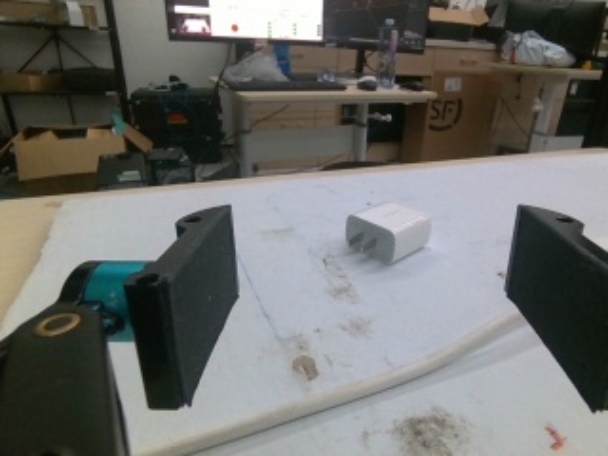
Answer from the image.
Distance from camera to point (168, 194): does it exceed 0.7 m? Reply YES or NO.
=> NO.
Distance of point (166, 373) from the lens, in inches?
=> Approximately 2.9 in.
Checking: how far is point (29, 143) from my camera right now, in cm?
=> Approximately 216.9 cm.
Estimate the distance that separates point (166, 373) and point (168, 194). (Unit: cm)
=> Approximately 37.5 cm.
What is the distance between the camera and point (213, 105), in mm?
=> Approximately 2674 mm.
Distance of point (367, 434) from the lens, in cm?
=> Approximately 17.2 cm.
